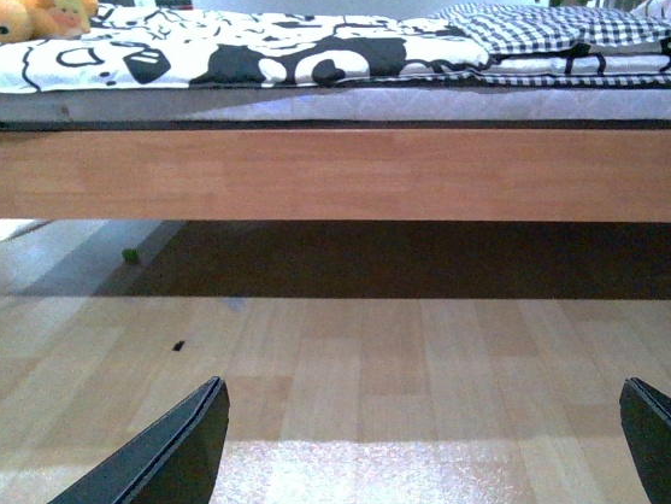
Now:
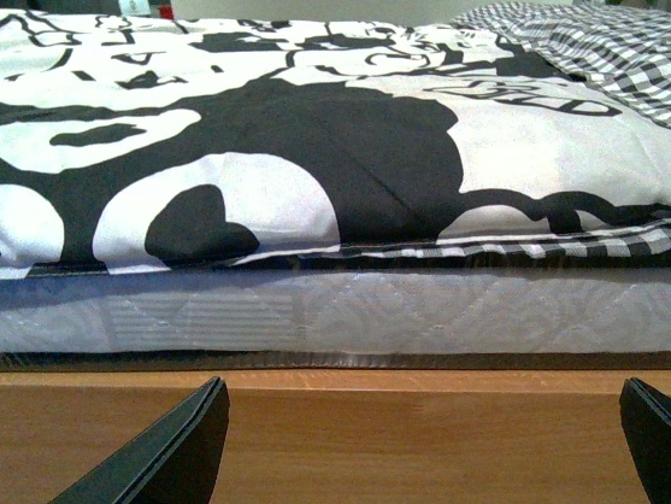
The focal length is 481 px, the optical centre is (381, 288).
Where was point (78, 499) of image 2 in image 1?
on the gripper
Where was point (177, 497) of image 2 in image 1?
on the gripper
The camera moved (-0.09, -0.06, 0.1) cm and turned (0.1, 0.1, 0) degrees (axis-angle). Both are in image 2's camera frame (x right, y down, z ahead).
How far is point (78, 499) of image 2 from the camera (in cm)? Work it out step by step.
Match in image 1: it moves with the camera, so can't triangulate
Estimated depth ≈ 6.5 cm
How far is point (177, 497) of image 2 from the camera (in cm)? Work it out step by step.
Match in image 1: it moves with the camera, so can't triangulate
Estimated depth ≈ 7.9 cm
